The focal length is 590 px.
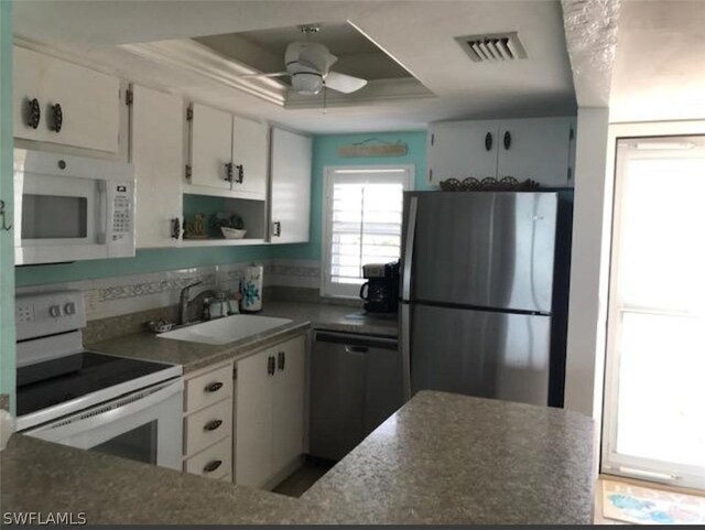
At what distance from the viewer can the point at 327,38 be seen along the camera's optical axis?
2885mm

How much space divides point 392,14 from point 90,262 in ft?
6.10

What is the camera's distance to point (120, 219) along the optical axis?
7.68 feet

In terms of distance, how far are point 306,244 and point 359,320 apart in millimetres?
942

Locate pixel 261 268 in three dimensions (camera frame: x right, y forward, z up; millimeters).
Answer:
(-596, 3842, -22)

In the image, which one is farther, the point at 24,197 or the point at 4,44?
the point at 24,197

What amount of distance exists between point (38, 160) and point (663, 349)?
3540 millimetres

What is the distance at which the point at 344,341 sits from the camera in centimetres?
338

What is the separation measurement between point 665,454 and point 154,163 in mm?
3455

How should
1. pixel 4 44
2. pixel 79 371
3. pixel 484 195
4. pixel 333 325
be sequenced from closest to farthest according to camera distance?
1. pixel 4 44
2. pixel 79 371
3. pixel 484 195
4. pixel 333 325

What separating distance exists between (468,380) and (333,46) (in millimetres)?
1834

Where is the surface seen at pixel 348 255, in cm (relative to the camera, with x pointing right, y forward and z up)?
(-3, 407, 7)

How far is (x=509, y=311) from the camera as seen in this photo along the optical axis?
2814 millimetres

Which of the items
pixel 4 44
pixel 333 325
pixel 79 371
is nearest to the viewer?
pixel 4 44

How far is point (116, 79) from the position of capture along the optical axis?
2451 millimetres

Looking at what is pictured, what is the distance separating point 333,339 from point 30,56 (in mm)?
2051

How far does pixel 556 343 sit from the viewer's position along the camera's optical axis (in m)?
2.87

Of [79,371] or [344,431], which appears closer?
[79,371]

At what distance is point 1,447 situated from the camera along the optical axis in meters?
1.34

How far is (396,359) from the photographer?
3250mm

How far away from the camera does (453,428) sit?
63.9 inches

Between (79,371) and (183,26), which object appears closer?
(183,26)

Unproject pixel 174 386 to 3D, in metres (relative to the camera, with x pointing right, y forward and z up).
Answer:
(-0.72, 2.37, -0.49)
